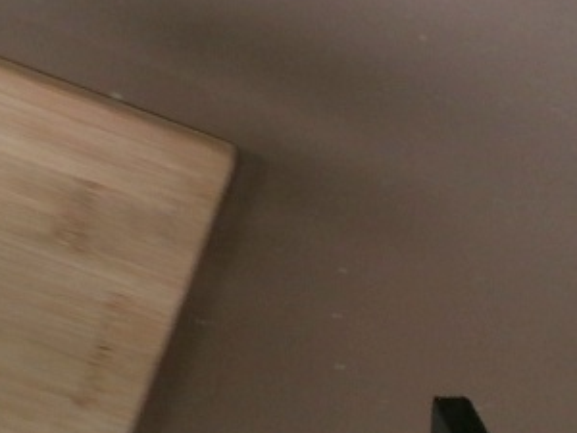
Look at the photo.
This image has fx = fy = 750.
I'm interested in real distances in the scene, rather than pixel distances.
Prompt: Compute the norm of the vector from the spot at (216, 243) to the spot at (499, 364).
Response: About 15.7 cm.

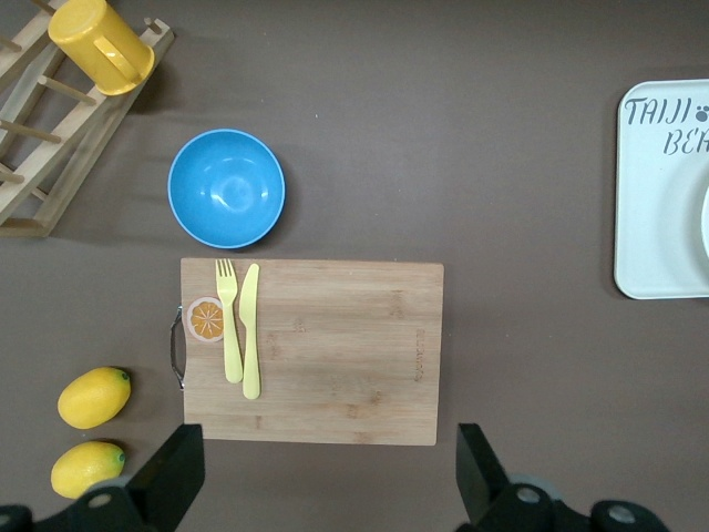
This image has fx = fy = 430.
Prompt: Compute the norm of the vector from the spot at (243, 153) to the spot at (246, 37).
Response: About 14.8 cm.

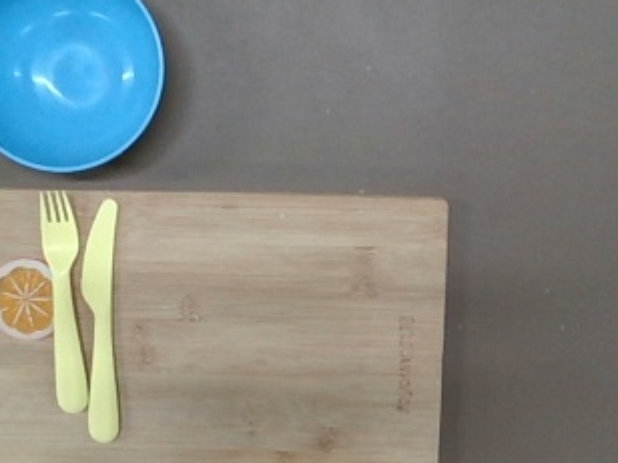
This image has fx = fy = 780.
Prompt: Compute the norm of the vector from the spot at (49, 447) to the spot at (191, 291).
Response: About 15.6 cm.

